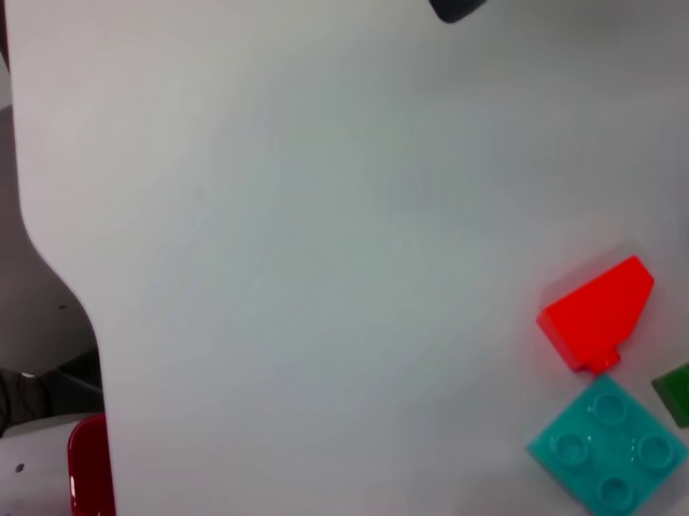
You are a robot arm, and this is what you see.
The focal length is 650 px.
i need the depth for the spot at (215, 388)

About 20.6 cm from the camera.

Camera distance of the red wedge at (595, 311)?

Its depth is about 18.3 cm.

distance from camera to the spot at (563, 95)?

Somewhere near 21.7 cm.

What's the range from the camera to the spot at (258, 62)?

About 23.8 cm from the camera.

